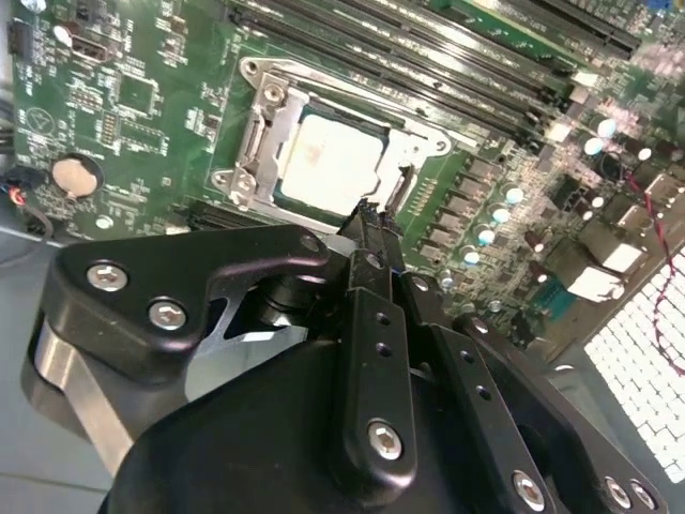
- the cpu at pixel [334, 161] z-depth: 19.9 centimetres.
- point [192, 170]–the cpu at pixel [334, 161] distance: 7.1 centimetres.
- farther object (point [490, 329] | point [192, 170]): Point [192, 170].
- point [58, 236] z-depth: 22.4 centimetres.
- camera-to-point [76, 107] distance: 19.1 centimetres.
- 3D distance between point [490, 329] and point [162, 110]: 16.8 centimetres.
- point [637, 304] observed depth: 20.9 centimetres.
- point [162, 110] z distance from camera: 19.3 centimetres.
